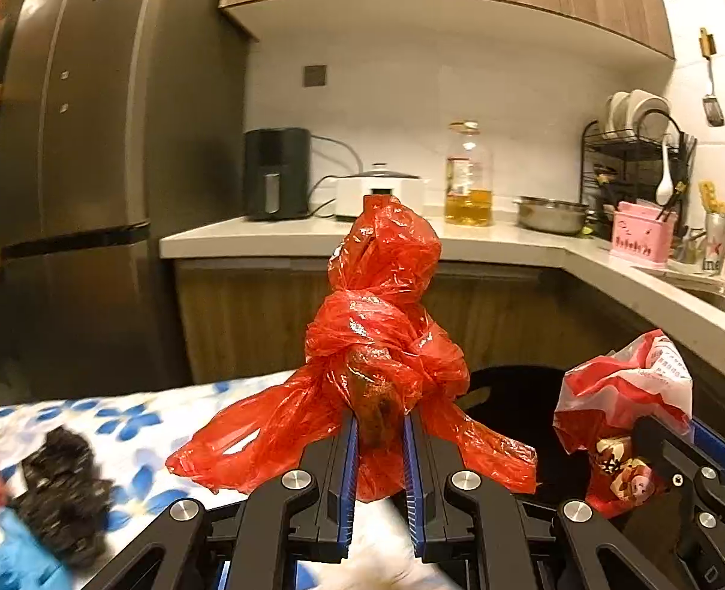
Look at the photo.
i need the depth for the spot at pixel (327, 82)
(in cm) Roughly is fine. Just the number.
119
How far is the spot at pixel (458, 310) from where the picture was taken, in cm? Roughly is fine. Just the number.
83
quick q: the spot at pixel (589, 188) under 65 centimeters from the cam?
Nope.
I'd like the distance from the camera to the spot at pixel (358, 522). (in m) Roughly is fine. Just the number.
0.27
